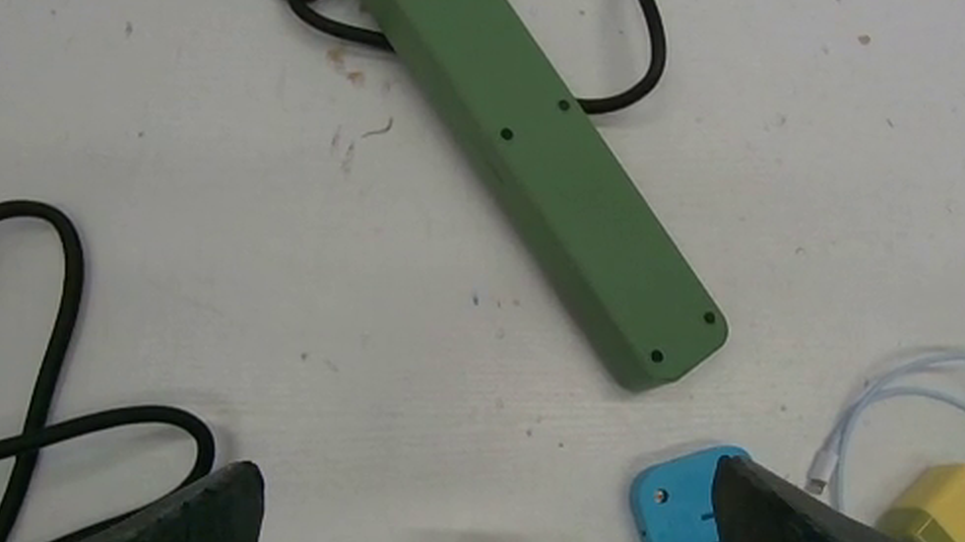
Measured sideways from the fingers, the position of the green socket strip near <591, 229> is 3.4 centimeters to the right.
The camera is separated from the green socket strip near <591, 229> by 31.8 centimeters.
